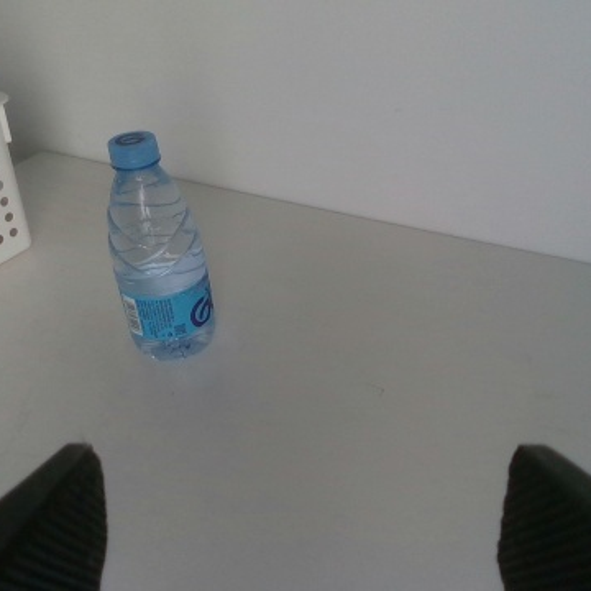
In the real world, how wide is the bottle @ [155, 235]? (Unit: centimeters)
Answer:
6.1
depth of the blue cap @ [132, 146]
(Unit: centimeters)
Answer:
47.3
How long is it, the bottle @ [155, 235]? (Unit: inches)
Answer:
6.4
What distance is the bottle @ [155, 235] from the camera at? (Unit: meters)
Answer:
0.496
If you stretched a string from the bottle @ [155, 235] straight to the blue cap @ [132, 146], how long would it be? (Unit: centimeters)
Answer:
6.0
